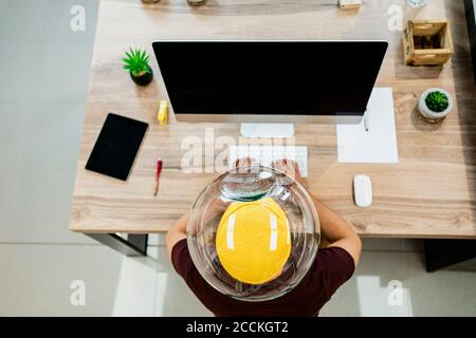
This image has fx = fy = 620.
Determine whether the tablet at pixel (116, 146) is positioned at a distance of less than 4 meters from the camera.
yes
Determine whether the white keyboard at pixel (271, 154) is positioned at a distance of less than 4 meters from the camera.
yes
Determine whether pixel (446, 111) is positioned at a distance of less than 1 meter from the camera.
no
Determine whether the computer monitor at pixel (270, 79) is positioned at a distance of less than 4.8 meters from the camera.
yes
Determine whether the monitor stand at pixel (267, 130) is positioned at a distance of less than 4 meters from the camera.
yes
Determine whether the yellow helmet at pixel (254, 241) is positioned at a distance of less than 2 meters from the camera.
yes
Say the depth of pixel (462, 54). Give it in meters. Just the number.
2.26
